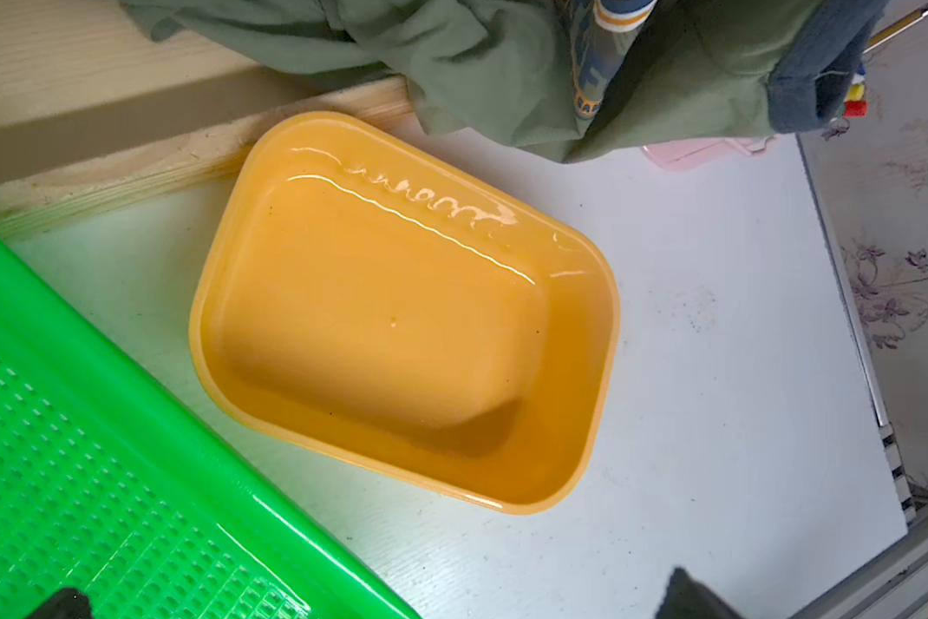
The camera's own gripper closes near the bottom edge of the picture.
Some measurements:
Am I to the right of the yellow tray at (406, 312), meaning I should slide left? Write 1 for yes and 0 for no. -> 0
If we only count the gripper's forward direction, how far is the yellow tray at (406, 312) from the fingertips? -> The yellow tray at (406, 312): 27 centimeters.
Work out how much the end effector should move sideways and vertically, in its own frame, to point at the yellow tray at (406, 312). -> Move 2 centimeters to the right and 10 centimeters down.
